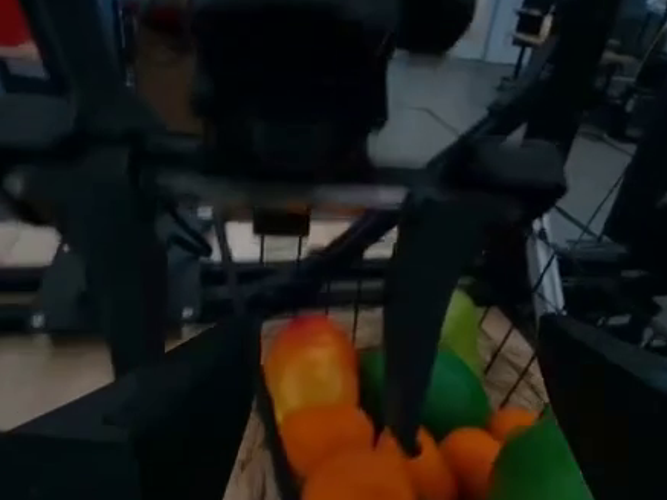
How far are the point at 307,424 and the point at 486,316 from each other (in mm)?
300

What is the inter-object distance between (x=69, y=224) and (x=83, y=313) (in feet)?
0.930

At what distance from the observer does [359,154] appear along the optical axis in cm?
16.5

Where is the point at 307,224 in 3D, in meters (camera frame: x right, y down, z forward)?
(-0.009, -0.009, 0.175)

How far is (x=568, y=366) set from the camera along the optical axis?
92mm

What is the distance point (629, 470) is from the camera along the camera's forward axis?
0.245ft

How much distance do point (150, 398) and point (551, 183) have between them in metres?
0.129

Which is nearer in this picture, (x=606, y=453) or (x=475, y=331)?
(x=606, y=453)

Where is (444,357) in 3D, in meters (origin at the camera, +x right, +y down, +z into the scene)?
(0.072, 0.069, 0.312)

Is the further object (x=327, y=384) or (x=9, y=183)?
(x=327, y=384)

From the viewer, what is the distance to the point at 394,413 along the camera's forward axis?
0.466 ft

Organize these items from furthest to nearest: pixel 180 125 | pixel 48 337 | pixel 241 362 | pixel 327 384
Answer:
pixel 180 125
pixel 48 337
pixel 327 384
pixel 241 362

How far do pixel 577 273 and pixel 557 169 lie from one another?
456 millimetres

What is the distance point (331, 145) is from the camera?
0.149m

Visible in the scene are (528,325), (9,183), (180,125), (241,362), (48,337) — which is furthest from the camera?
(180,125)

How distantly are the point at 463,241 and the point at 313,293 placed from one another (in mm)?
307

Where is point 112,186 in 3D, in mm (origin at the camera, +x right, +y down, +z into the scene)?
(-60, -17, 138)

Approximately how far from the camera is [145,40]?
1936mm

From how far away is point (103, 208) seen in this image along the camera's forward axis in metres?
0.138

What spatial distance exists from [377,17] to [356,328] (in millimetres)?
334

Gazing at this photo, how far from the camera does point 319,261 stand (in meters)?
0.432

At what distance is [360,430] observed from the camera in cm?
21.8

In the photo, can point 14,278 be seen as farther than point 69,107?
Yes
